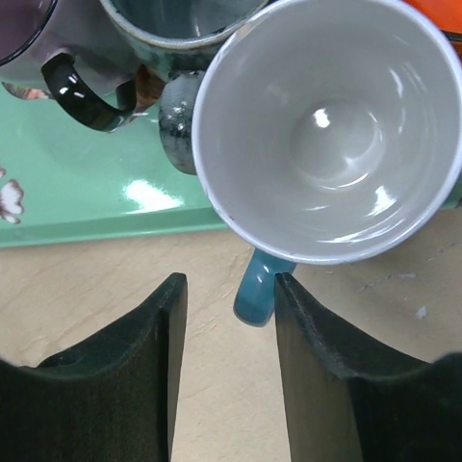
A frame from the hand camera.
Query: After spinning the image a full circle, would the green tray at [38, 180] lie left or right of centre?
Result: Left.
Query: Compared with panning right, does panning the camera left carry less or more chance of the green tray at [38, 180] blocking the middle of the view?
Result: More.
